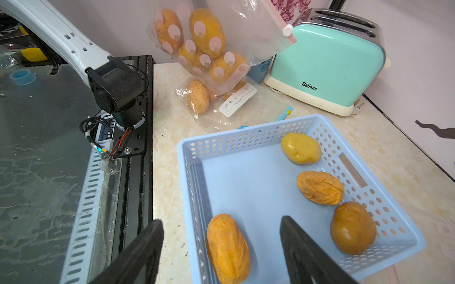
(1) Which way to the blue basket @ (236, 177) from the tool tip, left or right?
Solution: The answer is right.
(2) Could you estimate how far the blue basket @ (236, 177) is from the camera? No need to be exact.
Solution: Maybe 35 cm.
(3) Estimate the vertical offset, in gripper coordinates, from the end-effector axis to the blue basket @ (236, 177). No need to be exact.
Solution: You'd move 15 cm down.
